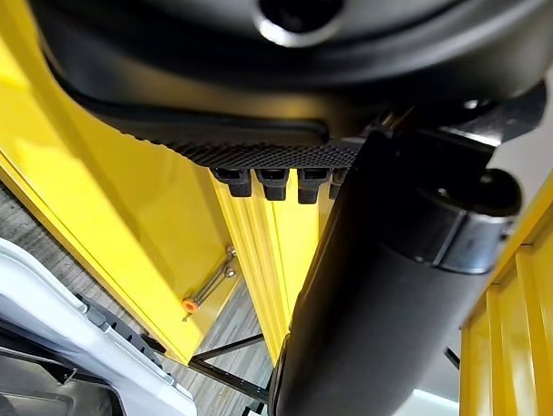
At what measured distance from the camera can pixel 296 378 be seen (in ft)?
0.25

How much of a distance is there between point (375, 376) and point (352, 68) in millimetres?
72

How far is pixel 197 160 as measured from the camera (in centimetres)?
9.7

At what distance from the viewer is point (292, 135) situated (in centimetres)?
6.2

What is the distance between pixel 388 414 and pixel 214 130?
0.09 m

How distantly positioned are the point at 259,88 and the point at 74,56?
3.3 cm

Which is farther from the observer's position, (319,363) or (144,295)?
(144,295)

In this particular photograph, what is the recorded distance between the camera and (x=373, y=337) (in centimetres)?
6.4

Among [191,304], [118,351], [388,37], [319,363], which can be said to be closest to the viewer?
[388,37]

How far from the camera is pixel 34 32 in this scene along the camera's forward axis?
1.178ft

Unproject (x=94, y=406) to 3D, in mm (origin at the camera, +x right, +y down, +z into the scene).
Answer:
(-205, 224, 313)

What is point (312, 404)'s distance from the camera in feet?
0.26

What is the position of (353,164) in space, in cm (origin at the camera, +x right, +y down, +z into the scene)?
(1.7, -1.0, 6.2)

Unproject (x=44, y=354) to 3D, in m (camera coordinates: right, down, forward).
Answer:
(-0.201, 0.127, 0.245)

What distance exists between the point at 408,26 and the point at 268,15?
0.069 feet

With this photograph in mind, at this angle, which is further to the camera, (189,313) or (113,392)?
(189,313)

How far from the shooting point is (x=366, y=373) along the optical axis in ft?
0.23

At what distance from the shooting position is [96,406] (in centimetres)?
31.5

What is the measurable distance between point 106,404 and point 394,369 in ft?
1.29

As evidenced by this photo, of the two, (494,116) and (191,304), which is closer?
(494,116)

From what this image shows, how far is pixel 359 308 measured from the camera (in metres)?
0.06

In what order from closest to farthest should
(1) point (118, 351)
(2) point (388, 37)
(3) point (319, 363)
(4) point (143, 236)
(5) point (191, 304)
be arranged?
(2) point (388, 37) < (3) point (319, 363) < (1) point (118, 351) < (4) point (143, 236) < (5) point (191, 304)

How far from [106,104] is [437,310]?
83mm
